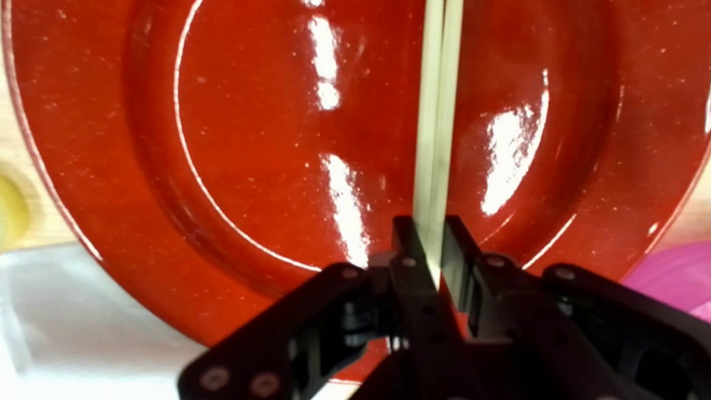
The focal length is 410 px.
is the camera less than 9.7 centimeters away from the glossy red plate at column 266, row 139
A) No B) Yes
A) No
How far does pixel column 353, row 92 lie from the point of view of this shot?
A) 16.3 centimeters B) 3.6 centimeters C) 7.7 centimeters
A) 16.3 centimeters
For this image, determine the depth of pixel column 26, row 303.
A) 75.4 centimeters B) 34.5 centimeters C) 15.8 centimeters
C) 15.8 centimeters
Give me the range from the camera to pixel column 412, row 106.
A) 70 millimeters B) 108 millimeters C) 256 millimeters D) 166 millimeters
D) 166 millimeters
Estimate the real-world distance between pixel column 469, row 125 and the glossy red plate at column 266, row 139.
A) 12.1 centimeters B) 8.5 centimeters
B) 8.5 centimeters
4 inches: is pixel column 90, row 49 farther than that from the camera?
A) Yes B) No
A) Yes
